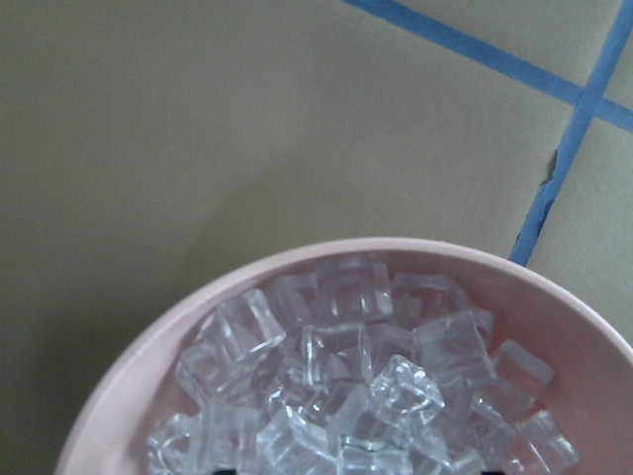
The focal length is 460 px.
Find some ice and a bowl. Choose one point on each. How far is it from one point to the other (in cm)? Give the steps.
Ice: pixel (354, 287), depth ≈ 16.9 cm
Bowl: pixel (587, 398), depth ≈ 16.9 cm
Offset in the image plane ≈ 9.6 cm
Depth offset = 16.9 - 16.9 = 0.0 cm
Total distance = sqrt(offset in the image plane^2 + depth offset^2) = sqrt(9.6^2 + 0.0^2) = 9.6 cm
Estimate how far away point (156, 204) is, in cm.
22.5
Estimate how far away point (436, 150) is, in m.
0.229
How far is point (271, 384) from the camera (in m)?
0.177
